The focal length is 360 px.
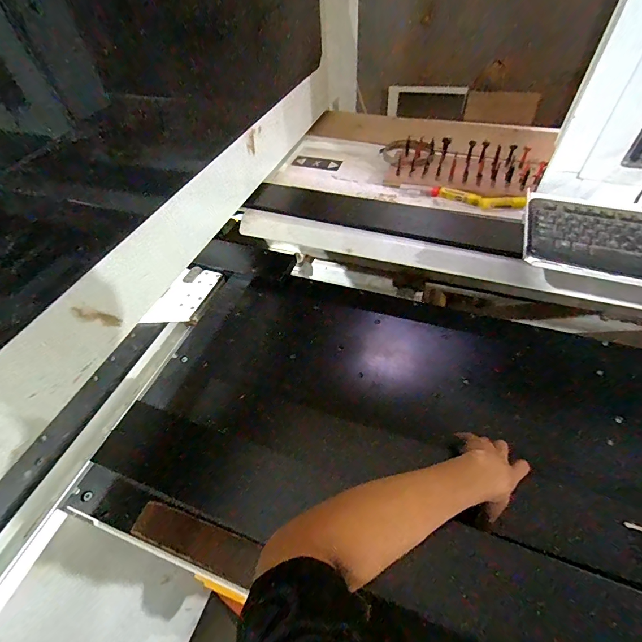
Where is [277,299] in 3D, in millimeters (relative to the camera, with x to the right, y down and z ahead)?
(-98, -48, 804)

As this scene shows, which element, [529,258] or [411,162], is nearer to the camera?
[529,258]

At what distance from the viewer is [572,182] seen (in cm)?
68.8

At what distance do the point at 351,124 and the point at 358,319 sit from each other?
0.68 metres

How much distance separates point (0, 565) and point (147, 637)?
1.474ft

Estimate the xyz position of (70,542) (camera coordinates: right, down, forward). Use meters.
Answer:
(-0.433, 0.383, 0.616)

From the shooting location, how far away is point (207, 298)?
0.84 m

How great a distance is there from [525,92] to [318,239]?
76.45 inches

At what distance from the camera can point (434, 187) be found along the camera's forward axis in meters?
0.85

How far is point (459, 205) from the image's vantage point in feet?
2.74

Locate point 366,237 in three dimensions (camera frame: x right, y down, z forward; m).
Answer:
(0.097, -0.177, 0.758)

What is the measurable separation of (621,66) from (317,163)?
0.66 meters

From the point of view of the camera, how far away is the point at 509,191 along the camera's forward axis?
32.92 inches

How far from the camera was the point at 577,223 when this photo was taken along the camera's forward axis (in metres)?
0.58

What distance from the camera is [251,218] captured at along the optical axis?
829mm

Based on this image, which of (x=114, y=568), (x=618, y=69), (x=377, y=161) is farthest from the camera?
(x=377, y=161)

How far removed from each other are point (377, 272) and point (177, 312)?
2.187 ft

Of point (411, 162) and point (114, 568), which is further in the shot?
point (411, 162)

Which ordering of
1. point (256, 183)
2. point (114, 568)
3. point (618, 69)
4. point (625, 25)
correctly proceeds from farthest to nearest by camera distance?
point (256, 183)
point (114, 568)
point (618, 69)
point (625, 25)

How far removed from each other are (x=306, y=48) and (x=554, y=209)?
0.81m

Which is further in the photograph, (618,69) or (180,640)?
(180,640)

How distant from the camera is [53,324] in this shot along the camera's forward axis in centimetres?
46.9

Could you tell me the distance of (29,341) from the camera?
1.470 ft
